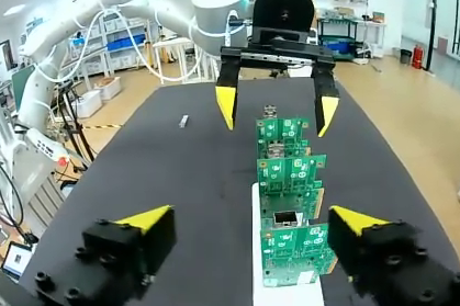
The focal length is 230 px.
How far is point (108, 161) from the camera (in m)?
0.449
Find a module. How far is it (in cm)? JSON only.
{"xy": [298, 256], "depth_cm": 16.4}
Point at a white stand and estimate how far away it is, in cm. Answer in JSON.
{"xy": [288, 303], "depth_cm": 20.5}
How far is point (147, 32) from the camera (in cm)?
366.9
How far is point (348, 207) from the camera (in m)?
0.327
